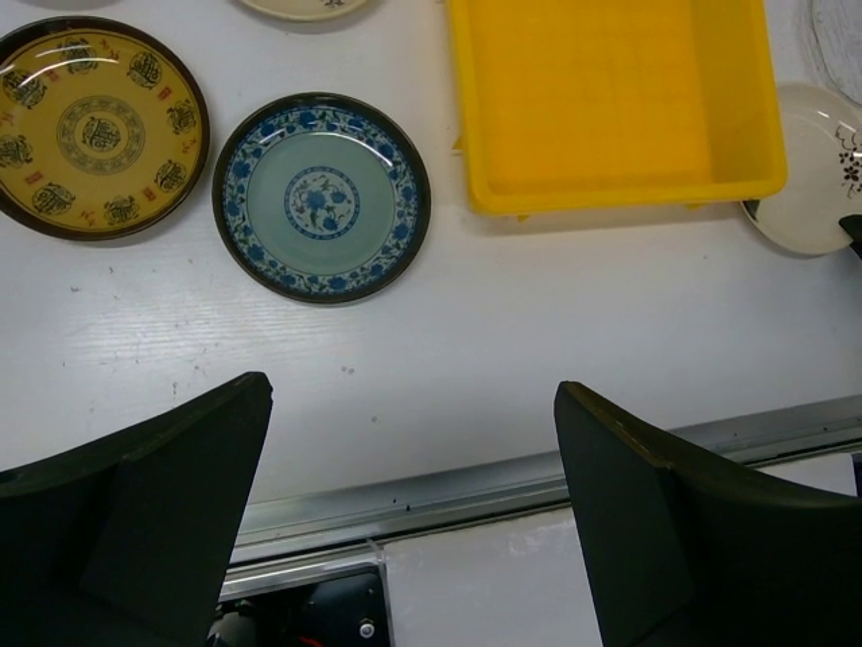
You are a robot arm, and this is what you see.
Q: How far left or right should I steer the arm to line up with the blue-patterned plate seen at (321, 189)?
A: Left: 0.076 meters.
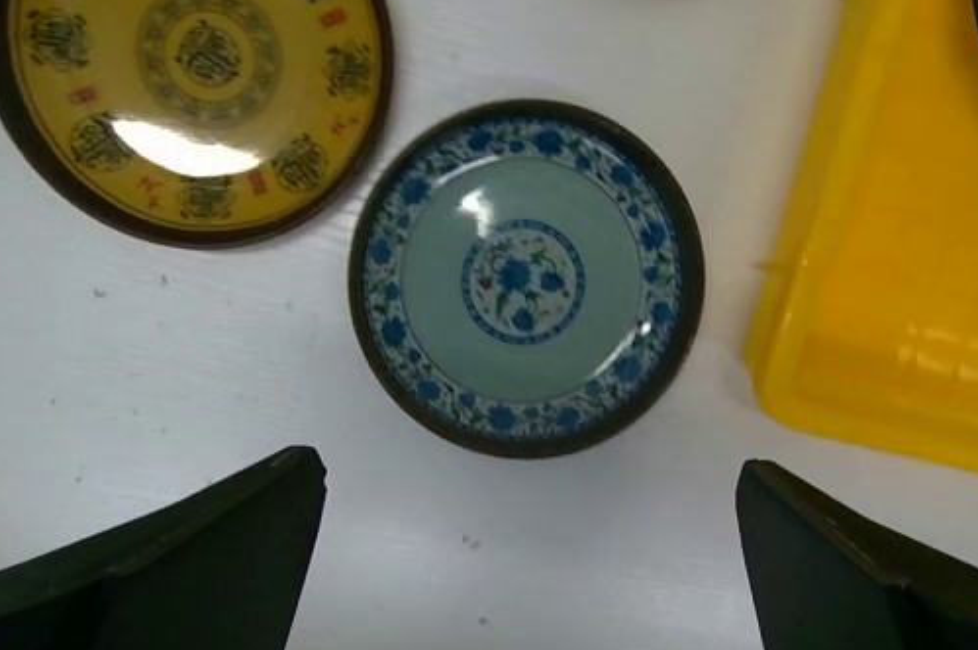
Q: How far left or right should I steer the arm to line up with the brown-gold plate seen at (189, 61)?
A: Left: 0.142 meters.
